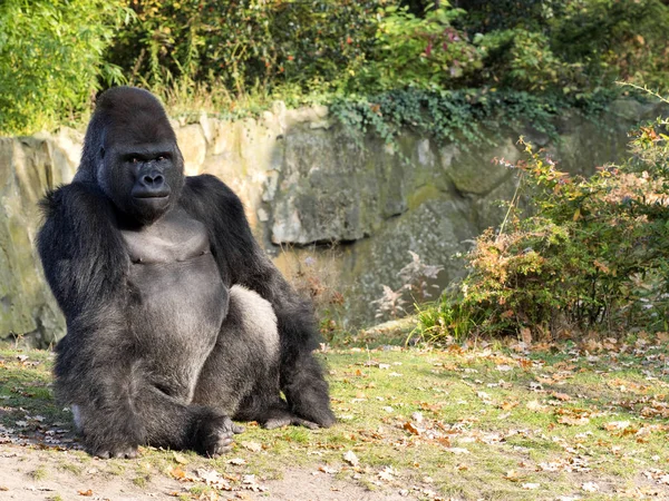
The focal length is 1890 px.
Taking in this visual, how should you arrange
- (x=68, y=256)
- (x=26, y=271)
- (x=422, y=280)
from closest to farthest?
(x=68, y=256)
(x=26, y=271)
(x=422, y=280)

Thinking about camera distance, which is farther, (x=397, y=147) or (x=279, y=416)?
(x=397, y=147)

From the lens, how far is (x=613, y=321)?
594 inches

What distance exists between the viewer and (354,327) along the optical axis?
18.8m

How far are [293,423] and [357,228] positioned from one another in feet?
39.8

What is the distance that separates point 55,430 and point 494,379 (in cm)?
391

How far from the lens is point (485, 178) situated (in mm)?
22297

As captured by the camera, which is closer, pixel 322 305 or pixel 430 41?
pixel 322 305

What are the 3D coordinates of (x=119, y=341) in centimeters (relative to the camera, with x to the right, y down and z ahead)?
(-92, 39, 812)

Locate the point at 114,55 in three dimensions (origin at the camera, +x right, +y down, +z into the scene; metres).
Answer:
(-2.73, -2.43, 23.45)

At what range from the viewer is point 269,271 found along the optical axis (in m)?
9.52

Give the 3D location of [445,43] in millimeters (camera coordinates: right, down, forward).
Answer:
(1362, -2540, 23234)

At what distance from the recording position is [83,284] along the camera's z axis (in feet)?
26.5

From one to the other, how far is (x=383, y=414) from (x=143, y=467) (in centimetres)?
258

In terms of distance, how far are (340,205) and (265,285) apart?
38.3ft

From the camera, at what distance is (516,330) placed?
49.0ft

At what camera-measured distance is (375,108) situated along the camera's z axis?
70.8 feet

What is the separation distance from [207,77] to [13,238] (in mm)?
6348

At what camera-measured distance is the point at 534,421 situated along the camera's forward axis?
1027 centimetres

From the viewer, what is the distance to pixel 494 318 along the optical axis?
15023 mm

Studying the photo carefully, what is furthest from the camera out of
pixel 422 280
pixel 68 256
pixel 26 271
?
pixel 422 280

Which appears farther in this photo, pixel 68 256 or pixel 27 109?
pixel 27 109

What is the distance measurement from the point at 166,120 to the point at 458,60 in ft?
48.7
